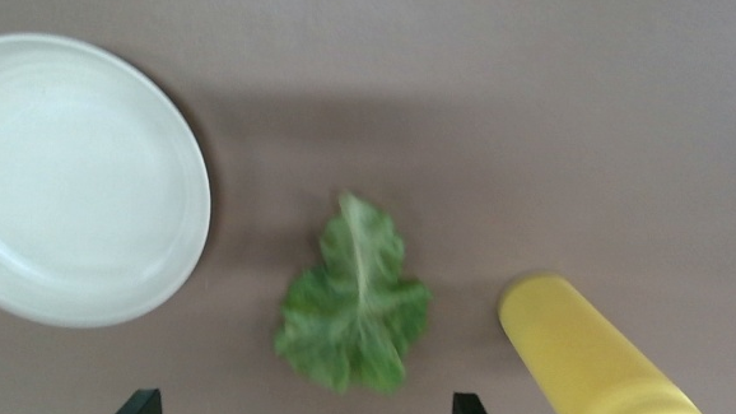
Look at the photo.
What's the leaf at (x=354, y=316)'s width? 4.3 inches.
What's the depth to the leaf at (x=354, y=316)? 15.0 inches.
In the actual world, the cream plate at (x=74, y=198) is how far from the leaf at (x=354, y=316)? 8.8 inches.
